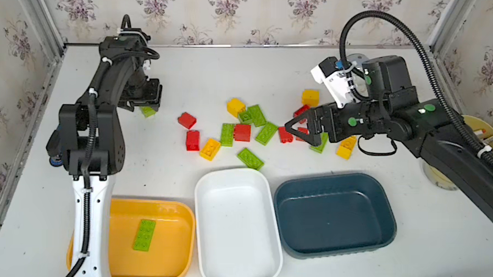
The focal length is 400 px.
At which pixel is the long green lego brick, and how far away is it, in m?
(145, 228), 0.867 m
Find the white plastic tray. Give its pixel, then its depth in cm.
(239, 242), 85.6 cm
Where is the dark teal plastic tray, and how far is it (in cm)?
(327, 214), 91.6 cm
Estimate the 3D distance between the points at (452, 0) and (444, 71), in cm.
22.3
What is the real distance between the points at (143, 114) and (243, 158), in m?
0.29
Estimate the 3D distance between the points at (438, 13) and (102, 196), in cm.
107.8
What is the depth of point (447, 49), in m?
1.26
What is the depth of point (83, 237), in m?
0.66
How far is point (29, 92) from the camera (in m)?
1.13
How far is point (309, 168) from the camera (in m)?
0.98
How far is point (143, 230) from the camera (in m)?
0.86
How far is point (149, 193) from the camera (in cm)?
95.3
